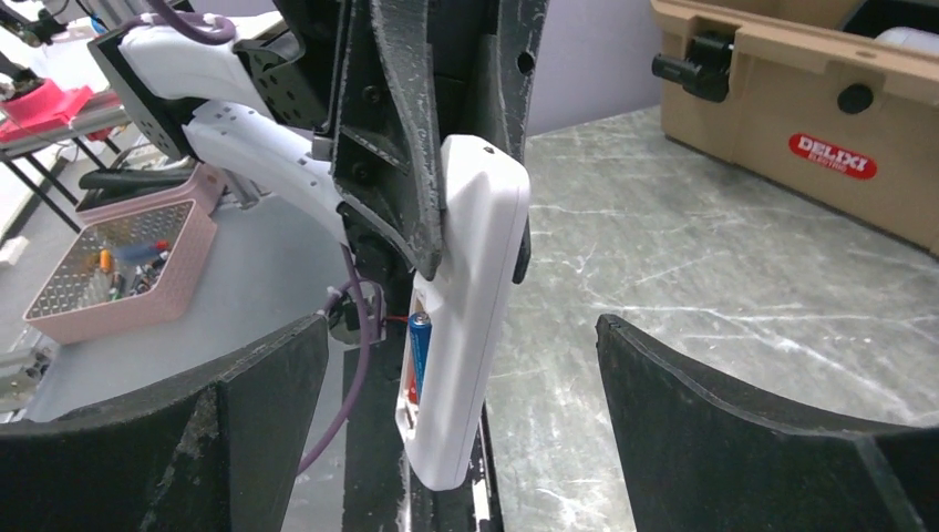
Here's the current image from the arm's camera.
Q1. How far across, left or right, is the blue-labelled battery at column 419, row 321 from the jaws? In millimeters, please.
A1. 15 to the left

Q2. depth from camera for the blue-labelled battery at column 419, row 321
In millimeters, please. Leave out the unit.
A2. 169

